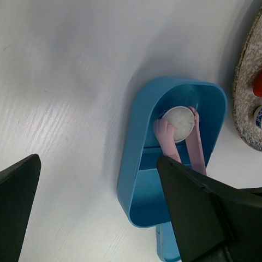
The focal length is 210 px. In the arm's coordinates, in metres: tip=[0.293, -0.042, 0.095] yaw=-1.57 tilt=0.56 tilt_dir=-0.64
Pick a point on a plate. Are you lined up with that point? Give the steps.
Plate: at (249, 76)
Where the gripper would land: (72, 119)
Error right in the image ≈ 0.232 m
Error up in the image ≈ 0.036 m
Image right, in the arm's axes = (cos(yaw), sin(yaw)) = (cos(-1.57), sin(-1.57)) = (0.001, -1.000)
Image up, in the arm's axes = (-sin(yaw), cos(yaw)) = (1.000, 0.001)
Move = error right × image right + error up × image up = 0.232 × (0.001, -1.000) + 0.036 × (1.000, 0.001) = (0.036, -0.232) m
New position = tip + move = (0.293, -0.042) + (0.036, -0.232) = (0.329, -0.274) m
Distance to move = √(0.036² + (-0.232)²) = 0.235 m
Lined up (within 0.02 m)? 0.235 ≥ 0.02, so no
